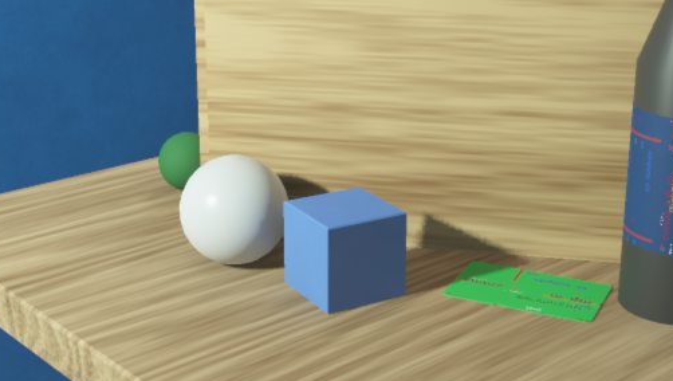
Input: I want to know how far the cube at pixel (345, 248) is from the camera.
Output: 618 millimeters
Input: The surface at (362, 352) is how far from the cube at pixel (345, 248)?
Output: 62 millimeters
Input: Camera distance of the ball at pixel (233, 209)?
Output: 654 millimeters
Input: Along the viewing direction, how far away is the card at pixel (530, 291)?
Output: 653 millimeters
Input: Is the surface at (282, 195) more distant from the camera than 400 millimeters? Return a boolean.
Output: true
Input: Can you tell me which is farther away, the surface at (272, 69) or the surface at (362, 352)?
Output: the surface at (272, 69)
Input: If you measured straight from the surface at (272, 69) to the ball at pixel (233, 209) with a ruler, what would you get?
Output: 100 millimeters
